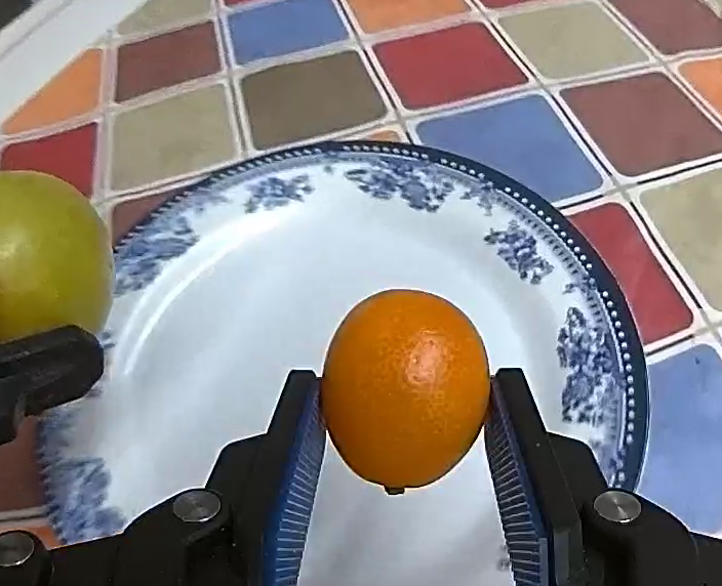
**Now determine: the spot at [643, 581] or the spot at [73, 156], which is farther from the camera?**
The spot at [73, 156]

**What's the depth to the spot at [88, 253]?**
Approximately 13.0 cm

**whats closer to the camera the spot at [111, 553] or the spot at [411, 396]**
The spot at [111, 553]

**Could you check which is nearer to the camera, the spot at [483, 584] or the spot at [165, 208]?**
The spot at [483, 584]

